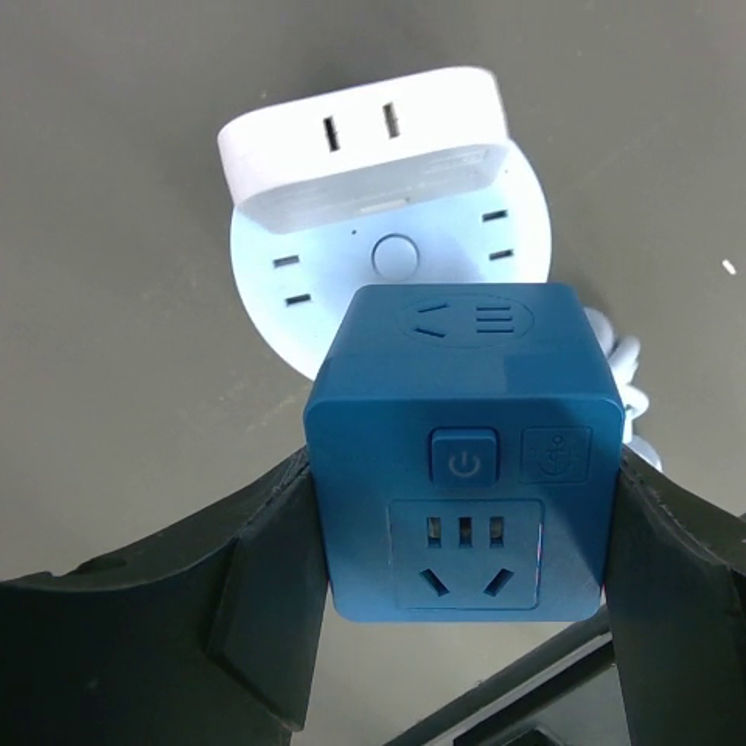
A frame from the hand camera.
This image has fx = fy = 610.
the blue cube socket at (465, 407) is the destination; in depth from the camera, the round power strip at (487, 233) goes closer
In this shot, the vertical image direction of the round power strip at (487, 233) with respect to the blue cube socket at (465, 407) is up.
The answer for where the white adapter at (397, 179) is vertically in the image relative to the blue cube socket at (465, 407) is up.
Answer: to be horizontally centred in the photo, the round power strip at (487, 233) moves left.
